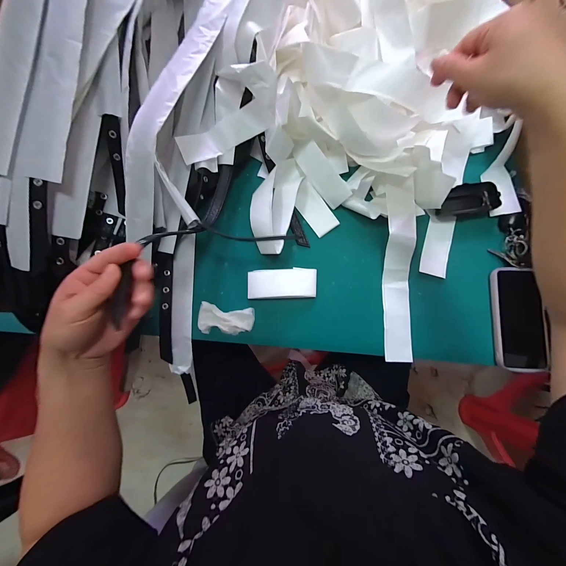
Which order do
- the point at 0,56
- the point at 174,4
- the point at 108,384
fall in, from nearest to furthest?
the point at 108,384
the point at 0,56
the point at 174,4

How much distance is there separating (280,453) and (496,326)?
0.417 meters

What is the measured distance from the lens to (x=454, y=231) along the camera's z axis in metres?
0.454

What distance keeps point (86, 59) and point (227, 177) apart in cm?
22.6

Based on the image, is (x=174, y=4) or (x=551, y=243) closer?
(x=551, y=243)

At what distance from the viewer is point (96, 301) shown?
225mm

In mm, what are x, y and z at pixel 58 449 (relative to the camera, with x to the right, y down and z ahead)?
(-243, 180, 266)

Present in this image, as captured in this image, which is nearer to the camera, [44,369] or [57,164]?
[44,369]

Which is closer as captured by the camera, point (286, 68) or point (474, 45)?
point (474, 45)

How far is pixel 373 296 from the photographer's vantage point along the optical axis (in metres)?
0.434

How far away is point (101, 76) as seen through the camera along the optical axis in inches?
13.87

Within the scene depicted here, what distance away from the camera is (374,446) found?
230 millimetres

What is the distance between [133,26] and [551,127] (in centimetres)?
52.5

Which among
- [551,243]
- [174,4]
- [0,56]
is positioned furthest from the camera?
[174,4]

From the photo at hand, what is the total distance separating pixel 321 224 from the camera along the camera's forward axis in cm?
44.7

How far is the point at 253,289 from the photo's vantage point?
0.426 metres

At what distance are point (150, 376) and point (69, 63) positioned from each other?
1183mm

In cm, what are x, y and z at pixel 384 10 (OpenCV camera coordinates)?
(15.8, -42.5, 38.3)

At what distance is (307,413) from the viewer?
0.284 m

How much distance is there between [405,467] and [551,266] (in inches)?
8.91

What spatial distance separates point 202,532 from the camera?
0.646ft

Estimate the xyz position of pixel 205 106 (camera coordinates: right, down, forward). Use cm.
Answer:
(-13.6, -31.1, 43.3)

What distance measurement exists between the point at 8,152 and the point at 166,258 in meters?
0.224
